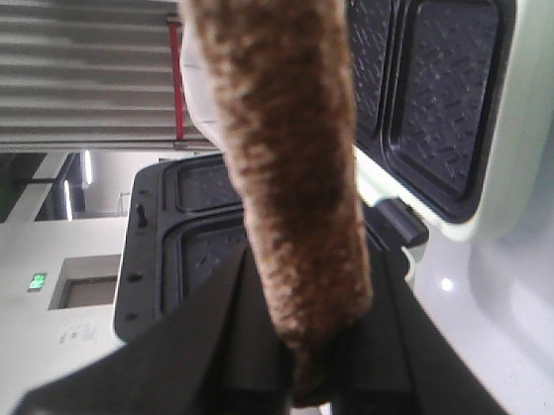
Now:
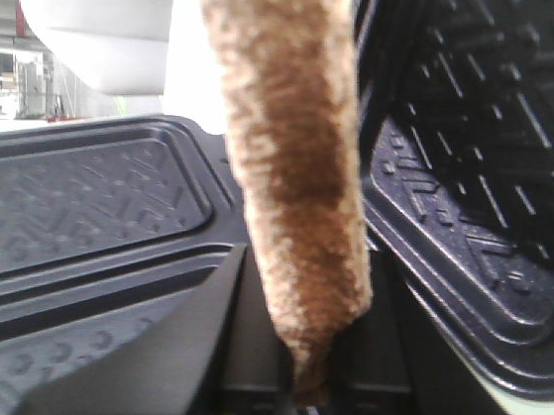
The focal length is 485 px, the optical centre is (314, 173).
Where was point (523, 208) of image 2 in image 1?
[454, 131]
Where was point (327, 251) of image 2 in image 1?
moved
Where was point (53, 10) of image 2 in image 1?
[206, 109]
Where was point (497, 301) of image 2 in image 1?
[450, 183]
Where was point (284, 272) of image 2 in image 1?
moved
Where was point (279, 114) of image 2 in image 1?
moved
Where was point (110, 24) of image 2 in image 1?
hidden
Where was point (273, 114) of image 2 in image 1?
moved
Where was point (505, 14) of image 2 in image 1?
[439, 43]
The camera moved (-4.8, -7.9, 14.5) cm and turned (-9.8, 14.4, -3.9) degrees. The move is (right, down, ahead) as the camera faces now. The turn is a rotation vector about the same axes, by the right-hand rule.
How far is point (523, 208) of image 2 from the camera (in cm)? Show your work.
Same point in image 1: (454, 131)
Lens distortion: small
Without the rotation = (454, 131) rotated by (9.8, -14.4, 3.9) degrees = (336, 54)
Disparity in x = 336 − 523 = -187 px
Pixels from centre = 336 − 314 = 22 px
Depth = (focal length × move right − pixels from centre × move ahead) / disparity = (485 × (-4.8) − 22 × 14.5) / (-187) = (-2328 − 319) / (-187) = -2647 / (-187) = 14.2 cm
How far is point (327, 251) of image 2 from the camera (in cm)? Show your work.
Same point in image 1: it moved, so can't triangulate
Depth by eye ≈ 7.6 cm
